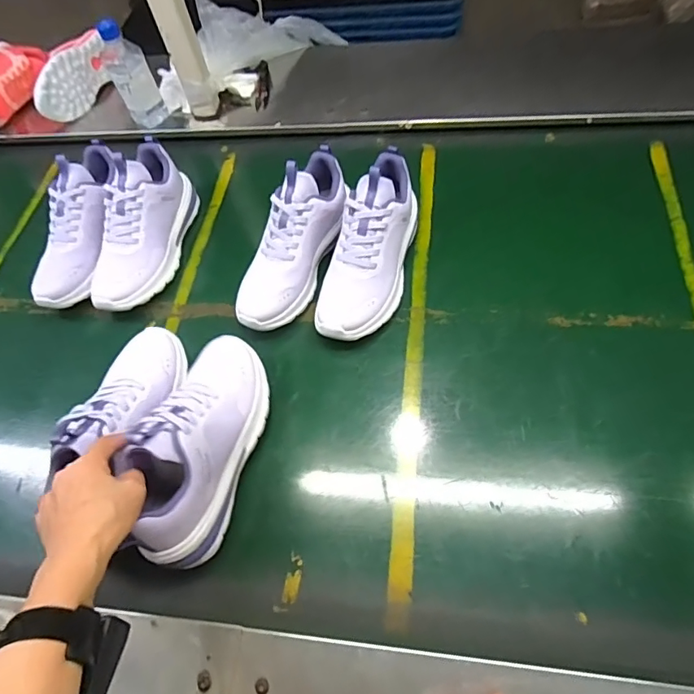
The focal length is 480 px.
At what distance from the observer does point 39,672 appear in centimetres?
29.2

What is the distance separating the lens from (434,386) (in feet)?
1.95

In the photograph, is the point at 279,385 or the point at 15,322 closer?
the point at 279,385

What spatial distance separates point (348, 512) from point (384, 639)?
0.13 m

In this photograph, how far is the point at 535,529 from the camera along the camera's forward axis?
0.50m

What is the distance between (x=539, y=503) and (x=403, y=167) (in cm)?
45.4

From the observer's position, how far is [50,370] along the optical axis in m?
0.69

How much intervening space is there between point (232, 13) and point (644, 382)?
95.4 centimetres

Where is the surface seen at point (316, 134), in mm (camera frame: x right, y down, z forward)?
(-52, -370, 871)

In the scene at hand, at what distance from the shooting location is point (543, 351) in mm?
600

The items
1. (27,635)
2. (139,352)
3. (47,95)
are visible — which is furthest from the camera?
(47,95)

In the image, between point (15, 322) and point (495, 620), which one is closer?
point (495, 620)

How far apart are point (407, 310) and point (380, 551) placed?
1.023ft

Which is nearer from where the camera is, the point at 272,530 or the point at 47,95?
the point at 272,530

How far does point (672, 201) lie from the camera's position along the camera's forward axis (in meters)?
0.71

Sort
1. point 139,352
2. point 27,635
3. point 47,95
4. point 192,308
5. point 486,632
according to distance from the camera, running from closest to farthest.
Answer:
1. point 27,635
2. point 486,632
3. point 139,352
4. point 192,308
5. point 47,95

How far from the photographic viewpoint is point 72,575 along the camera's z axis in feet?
1.13

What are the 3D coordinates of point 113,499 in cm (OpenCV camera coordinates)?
(-19.2, 12.6, 39.4)

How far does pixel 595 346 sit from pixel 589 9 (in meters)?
2.44

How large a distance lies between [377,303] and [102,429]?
345 mm

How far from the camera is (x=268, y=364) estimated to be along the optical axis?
0.63 meters

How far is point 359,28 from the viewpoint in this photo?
1966mm

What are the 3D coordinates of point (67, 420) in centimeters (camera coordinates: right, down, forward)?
(-28.6, 7.6, 49.6)
